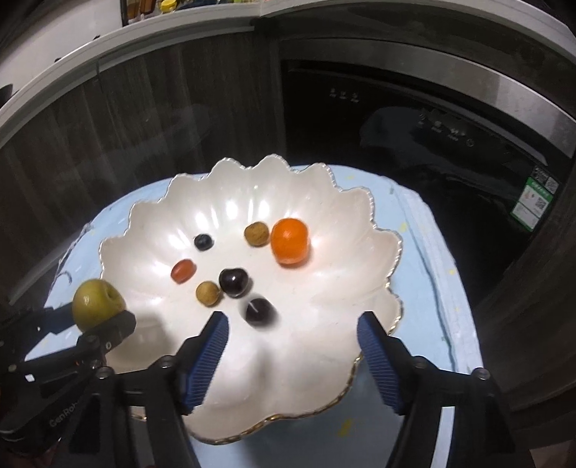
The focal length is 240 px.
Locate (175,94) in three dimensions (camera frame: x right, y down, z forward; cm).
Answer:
(-24.4, -30.9, 40.6)

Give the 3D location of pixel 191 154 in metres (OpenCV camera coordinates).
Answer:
(-0.234, -0.196, 0.520)

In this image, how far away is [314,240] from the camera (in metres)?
0.243

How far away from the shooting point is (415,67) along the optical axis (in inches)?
9.27

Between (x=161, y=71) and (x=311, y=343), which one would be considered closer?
(x=311, y=343)

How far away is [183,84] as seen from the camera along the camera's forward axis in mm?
403

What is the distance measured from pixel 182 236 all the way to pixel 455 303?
312mm

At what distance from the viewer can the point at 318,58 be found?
14.55 inches

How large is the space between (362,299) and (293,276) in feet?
0.251

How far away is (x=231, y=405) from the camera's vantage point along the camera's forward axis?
0.426 ft

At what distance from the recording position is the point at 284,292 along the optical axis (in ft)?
0.704

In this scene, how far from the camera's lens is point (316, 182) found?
24.7 cm

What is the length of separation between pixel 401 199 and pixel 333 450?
0.292 m

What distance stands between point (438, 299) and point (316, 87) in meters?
0.445

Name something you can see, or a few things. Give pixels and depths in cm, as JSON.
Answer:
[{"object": "black appliance", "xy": [423, 140], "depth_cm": 30.0}, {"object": "blueberry", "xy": [202, 242], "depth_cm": 25.6}, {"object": "red tomato", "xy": [183, 271], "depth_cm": 22.7}, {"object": "dark round fruit", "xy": [258, 311], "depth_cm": 17.5}, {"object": "mandarin", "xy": [289, 240], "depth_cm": 21.2}]

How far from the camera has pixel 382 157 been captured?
393mm

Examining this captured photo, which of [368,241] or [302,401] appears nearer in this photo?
[302,401]

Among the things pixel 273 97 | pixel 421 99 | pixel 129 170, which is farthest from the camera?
pixel 273 97
